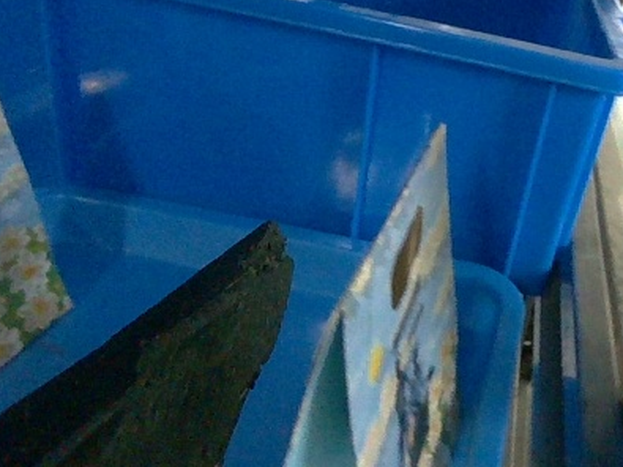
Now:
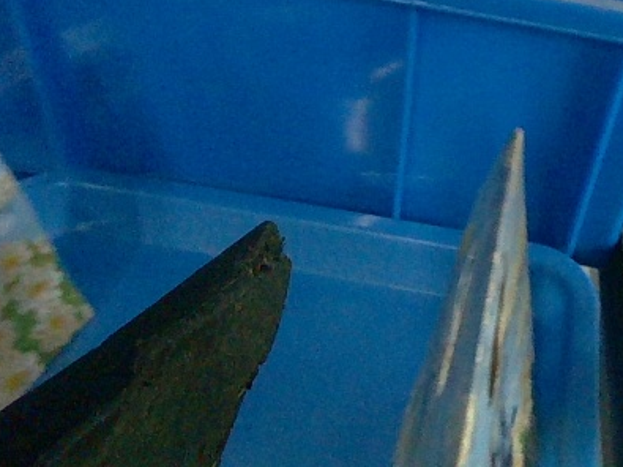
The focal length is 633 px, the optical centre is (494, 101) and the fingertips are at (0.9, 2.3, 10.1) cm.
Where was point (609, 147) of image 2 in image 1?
[537, 174]
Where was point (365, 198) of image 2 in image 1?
[328, 219]
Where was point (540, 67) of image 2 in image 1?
[481, 102]
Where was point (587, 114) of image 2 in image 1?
[520, 145]
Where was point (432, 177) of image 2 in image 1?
[388, 201]
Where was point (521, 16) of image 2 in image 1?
[463, 55]
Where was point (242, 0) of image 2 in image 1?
[234, 35]
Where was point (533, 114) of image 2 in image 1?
[478, 146]
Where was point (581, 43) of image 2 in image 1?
[514, 81]
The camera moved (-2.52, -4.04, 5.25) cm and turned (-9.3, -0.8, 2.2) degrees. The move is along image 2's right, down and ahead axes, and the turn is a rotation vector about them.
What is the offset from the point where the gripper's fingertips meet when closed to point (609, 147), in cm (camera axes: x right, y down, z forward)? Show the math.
In image 1: (537, 174)
Lens distortion: small
Without the rotation = (537, 174) rotated by (9.3, 0.8, -2.2) degrees = (546, 69)
Parallax in y = 69 - 147 = -78 px
Pixels from centre = 69 - 101 = -32 px
Depth = (focal length * move down - pixels from centre * move ahead) / parallax = (633 * (-4.04) - (-32) * 5.25) / (-78) = (-2557.32 - (-168)) / (-78) = -2389.32 / (-78) = 30.6 cm
Right of the camera = (x - centre x) * depth / focal length = (609 - 494) * 30.6 / 633 = 5.6 cm
Down from the camera = (y - centre y) * depth / focal length = (147 - 101) * 30.6 / 633 = 2.2 cm
Offset = (right, down, depth) - fingertips = (5.6, 2.2, 30.6) - (0.9, 2.3, 10.1) = (4.7, -0.1, 20.5) cm
Between the fingers? no
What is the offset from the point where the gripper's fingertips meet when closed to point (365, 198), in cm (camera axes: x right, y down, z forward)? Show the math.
In image 1: (328, 219)
Lens distortion: small
Without the rotation = (328, 219) rotated by (9.3, 0.8, -2.2) degrees = (343, 121)
Parallax in y = 121 - 198 = -77 px
Pixels from centre = 121 - 101 = 20 px
Depth = (focal length * move down - pixels from centre * move ahead) / parallax = (633 * (-4.04) - 20 * 5.25) / (-77) = (-2557.32 - 105) / (-77) = -2662.32 / (-77) = 34.6 cm
Right of the camera = (x - centre x) * depth / focal length = (365 - 494) * 34.6 / 633 = -7.1 cm
Down from the camera = (y - centre y) * depth / focal length = (198 - 101) * 34.6 / 633 = 5.3 cm
Offset = (right, down, depth) - fingertips = (-7.1, 5.3, 34.6) - (0.9, 2.3, 10.1) = (-8.0, 3.0, 24.5) cm
Between the fingers? no
